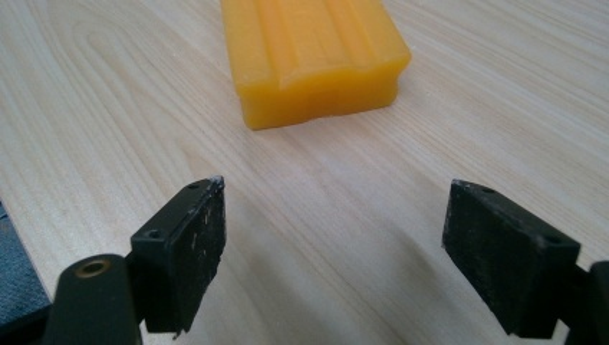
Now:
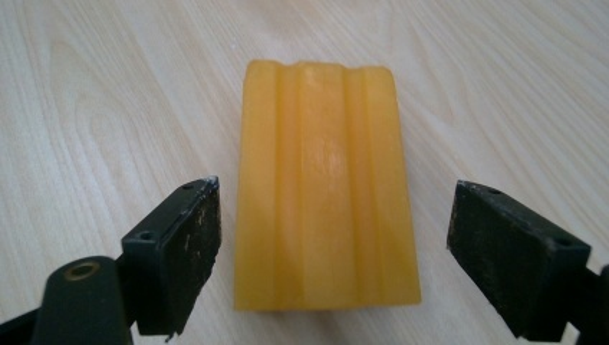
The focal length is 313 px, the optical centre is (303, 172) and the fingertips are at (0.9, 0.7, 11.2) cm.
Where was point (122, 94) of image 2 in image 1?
[113, 15]
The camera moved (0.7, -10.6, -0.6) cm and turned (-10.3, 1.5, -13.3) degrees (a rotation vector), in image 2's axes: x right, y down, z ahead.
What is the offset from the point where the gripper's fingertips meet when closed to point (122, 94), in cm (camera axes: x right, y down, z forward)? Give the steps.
Same point in image 1: (113, 15)
Lens distortion: small
Corrected for the turn = (113, 15) rotated by (10.3, -1.5, 13.3) degrees = (130, -116)
Disparity in y = -116 - 94 = -210 px
Pixels from centre = -116 - 172 = -288 px
Depth = (focal length * move down - pixels from centre * move ahead) / disparity = (313 * (-10.6) - (-288) * (-0.6)) / (-210) = (-3317.8 - 172.8) / (-210) = -3490.6 / (-210) = 16.6 cm
Right of the camera = (x - centre x) * depth / focal length = (122 - 303) * 16.6 / 313 = -9.6 cm
Down from the camera = (y - centre y) * depth / focal length = (94 - 172) * 16.6 / 313 = -4.1 cm
From the fingertips = (right, down, depth) - fingertips = (-9.6, -4.1, 16.6) - (0.9, 0.7, 11.2) = (-10.5, -4.8, 5.4) cm
If I closed now, would that point be between the fingertips? no
